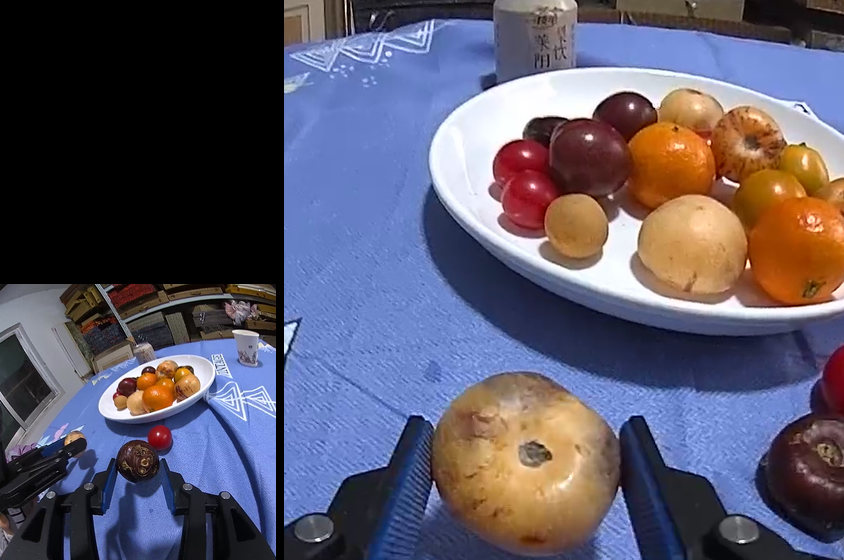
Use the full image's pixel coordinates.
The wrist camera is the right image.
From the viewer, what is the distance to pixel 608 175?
0.23 m

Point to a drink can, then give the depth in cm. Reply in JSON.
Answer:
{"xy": [537, 28], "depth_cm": 35.2}

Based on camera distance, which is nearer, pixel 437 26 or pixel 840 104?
pixel 840 104

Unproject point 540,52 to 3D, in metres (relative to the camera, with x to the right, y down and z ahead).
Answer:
(-0.015, -0.171, 0.365)

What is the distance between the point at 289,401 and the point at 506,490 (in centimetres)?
11.7

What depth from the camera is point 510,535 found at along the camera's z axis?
0.10m

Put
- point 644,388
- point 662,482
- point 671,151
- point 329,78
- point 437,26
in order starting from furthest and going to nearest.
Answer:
point 437,26 → point 329,78 → point 671,151 → point 644,388 → point 662,482

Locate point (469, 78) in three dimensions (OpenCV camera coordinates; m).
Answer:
(-0.079, -0.175, 0.422)

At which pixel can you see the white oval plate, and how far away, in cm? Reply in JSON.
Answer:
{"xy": [464, 168], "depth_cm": 25.5}

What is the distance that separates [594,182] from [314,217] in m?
0.15

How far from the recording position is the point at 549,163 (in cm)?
23.3

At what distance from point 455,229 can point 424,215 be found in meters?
0.02

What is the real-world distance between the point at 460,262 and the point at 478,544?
132 mm

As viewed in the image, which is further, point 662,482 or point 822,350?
point 822,350

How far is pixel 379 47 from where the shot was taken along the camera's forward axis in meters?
0.48

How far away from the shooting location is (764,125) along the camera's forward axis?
0.24 metres

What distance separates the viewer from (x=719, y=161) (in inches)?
9.91

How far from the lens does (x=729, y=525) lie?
7.6 centimetres

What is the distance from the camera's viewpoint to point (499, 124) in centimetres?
30.1

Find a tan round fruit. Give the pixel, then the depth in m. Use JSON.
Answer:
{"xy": [528, 460], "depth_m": 0.103}
